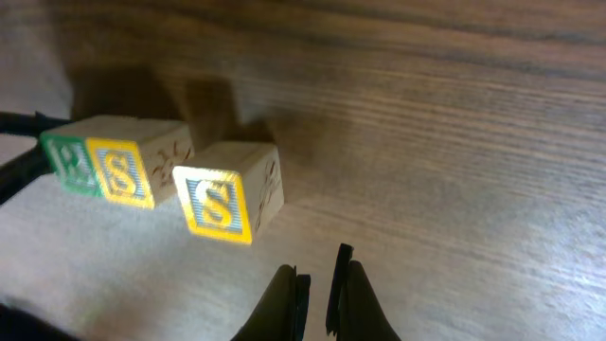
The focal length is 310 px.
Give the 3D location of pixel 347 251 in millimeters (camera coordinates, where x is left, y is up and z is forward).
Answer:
(-22, -37, 140)

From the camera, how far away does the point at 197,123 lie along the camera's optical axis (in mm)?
145

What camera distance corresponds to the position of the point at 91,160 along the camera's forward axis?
13.6 centimetres

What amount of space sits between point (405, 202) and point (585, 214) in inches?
2.23

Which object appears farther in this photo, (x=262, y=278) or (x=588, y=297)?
(x=262, y=278)

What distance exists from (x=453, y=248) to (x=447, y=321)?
41 millimetres

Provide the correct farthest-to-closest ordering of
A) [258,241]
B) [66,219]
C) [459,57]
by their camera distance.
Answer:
[66,219] → [258,241] → [459,57]

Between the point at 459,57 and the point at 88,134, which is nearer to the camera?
the point at 459,57

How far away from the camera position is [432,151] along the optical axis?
0.111 metres

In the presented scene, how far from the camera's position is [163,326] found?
0.241 m

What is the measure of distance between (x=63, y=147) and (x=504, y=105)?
17.9 centimetres

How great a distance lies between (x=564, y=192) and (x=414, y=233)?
0.170 ft

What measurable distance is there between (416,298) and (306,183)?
0.241 ft

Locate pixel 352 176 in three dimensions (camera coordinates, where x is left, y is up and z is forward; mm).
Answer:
(-22, -3, 127)

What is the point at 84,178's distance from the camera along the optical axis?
0.472ft

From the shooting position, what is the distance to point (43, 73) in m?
0.172

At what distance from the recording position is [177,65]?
13.7 cm

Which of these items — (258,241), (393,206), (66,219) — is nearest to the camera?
(393,206)

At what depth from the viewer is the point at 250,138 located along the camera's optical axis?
0.453ft

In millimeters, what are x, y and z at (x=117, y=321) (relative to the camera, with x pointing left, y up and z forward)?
(161, -134, 268)

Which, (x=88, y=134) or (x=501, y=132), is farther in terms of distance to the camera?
(x=88, y=134)

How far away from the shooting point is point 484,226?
115mm
